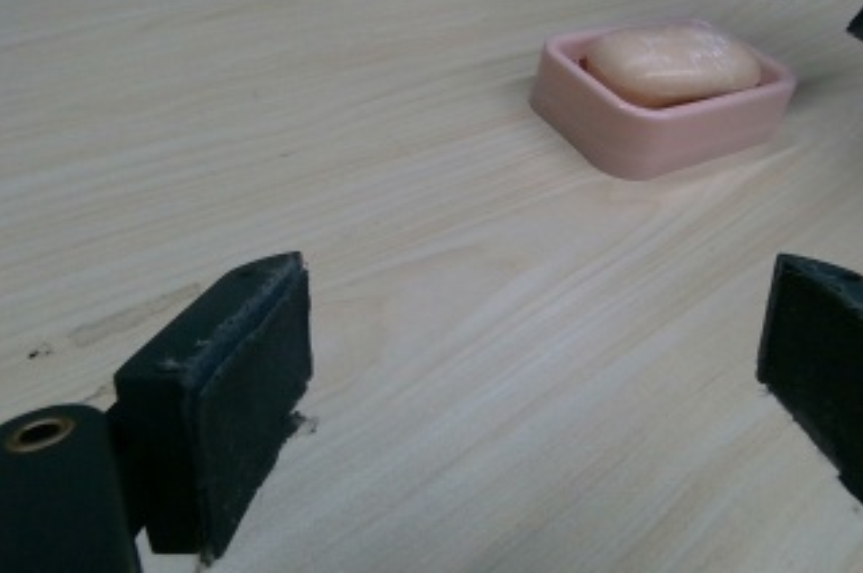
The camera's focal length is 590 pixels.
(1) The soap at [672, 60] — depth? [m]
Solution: It's roughly 0.275 m from the lens.
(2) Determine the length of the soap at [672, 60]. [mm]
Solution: About 83 mm.
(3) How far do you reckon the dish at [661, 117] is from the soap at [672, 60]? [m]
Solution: It comes to 0.038 m.
